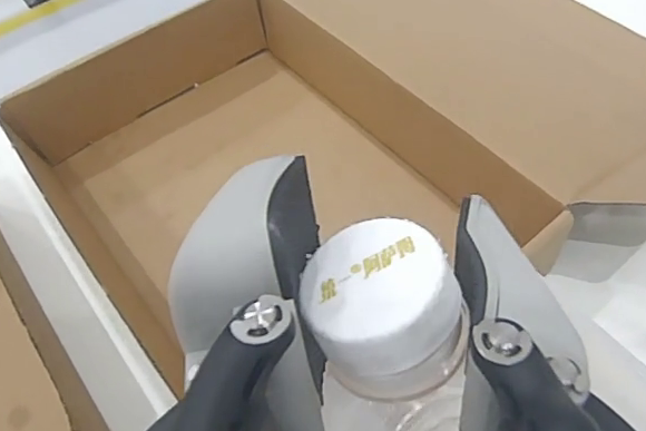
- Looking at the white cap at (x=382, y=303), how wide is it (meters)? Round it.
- Around 0.03 meters
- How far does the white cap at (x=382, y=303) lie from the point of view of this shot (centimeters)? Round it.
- Around 11 centimeters
